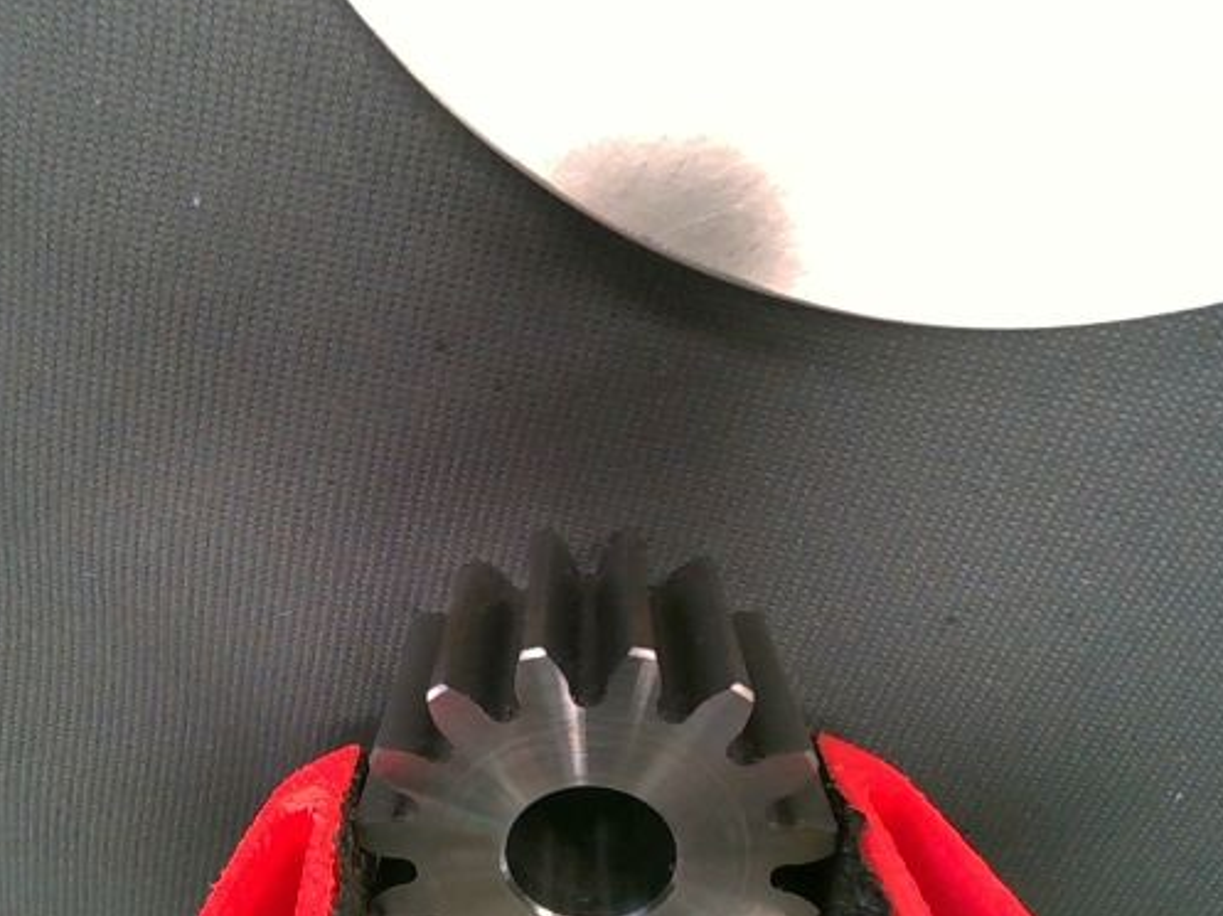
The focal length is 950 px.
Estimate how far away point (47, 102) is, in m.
0.09
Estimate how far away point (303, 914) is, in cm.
7.0
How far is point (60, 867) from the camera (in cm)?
12.3
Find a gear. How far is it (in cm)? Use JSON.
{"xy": [596, 835], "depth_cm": 8.9}
